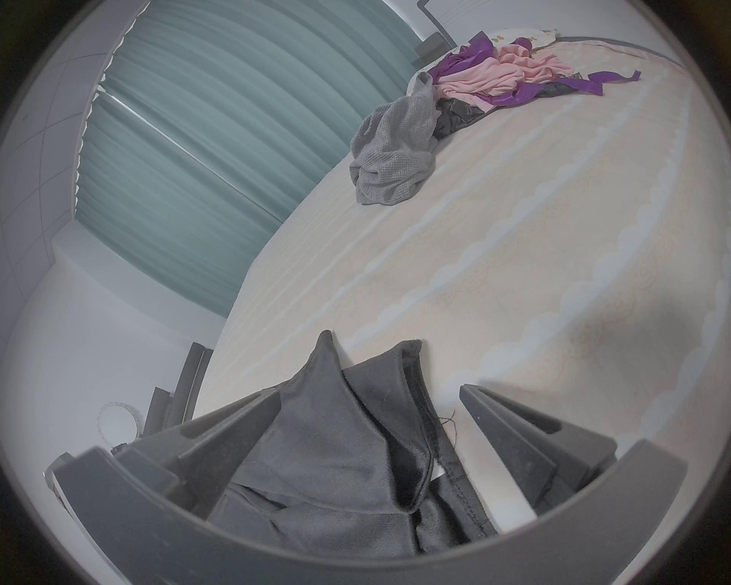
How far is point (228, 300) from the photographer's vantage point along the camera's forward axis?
2.111 metres

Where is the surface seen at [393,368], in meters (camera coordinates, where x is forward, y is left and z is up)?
(0.128, -0.019, -0.051)

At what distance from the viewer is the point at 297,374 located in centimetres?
21.7

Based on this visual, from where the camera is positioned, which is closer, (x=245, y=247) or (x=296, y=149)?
(x=296, y=149)

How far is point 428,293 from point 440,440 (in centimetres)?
10.5

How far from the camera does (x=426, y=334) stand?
0.452ft

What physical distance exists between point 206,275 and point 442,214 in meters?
2.451

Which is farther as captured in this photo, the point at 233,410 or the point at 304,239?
the point at 304,239

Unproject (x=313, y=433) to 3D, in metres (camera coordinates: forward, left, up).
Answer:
(0.153, 0.047, -0.128)

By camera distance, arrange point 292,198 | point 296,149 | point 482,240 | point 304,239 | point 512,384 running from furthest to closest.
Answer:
point 292,198
point 296,149
point 304,239
point 482,240
point 512,384

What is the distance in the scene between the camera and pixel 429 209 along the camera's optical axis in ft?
0.665

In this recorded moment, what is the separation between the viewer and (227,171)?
116.1cm

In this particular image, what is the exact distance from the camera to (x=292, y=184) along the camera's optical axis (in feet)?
4.306

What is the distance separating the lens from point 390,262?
206 millimetres

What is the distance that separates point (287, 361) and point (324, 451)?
146 mm

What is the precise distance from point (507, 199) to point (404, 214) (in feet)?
0.402

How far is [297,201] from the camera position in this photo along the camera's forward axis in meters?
1.407

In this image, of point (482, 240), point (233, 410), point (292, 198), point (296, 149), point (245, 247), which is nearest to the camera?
point (233, 410)

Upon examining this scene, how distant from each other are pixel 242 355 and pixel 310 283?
307 millimetres

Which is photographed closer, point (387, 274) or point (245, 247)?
point (387, 274)

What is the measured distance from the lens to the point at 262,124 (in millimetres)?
985

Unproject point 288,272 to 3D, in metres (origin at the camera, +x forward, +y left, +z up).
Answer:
(0.470, 0.191, 0.049)

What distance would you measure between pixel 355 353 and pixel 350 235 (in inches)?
7.81
